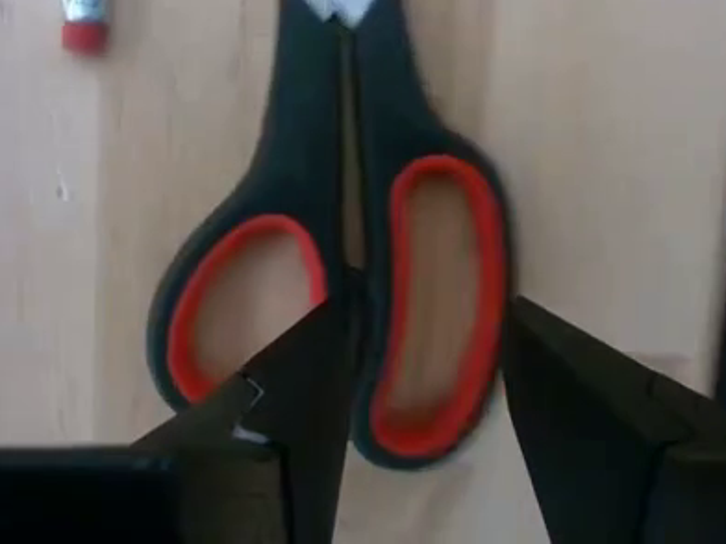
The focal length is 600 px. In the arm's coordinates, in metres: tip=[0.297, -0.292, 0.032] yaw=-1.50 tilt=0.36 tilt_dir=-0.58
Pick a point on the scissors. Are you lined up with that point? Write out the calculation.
Scissors: at (308, 156)
Where the gripper would land: (406, 304)
Error right in the image ~ -0.020 m
Error up in the image ~ 0.030 m
Image right, in the arm's axes = (cos(yaw), sin(yaw)) = (cos(-1.50), sin(-1.50)) = (0.071, -0.997)
Image up, in the arm's axes = (-sin(yaw), cos(yaw)) = (0.997, 0.071)
Move = error right * image right + error up * image up = -0.020 * (0.071, -0.997) + 0.030 * (0.997, 0.071) = (0.028, 0.022) m
Goal = tip + move = (0.297, -0.292) + (0.028, 0.022) = (0.325, -0.270) m
Length of the move = sqrt(0.028**2 + 0.022**2) = 0.036 m
Lined up (within 0.02 m)? 0.036 >= 0.02, so no
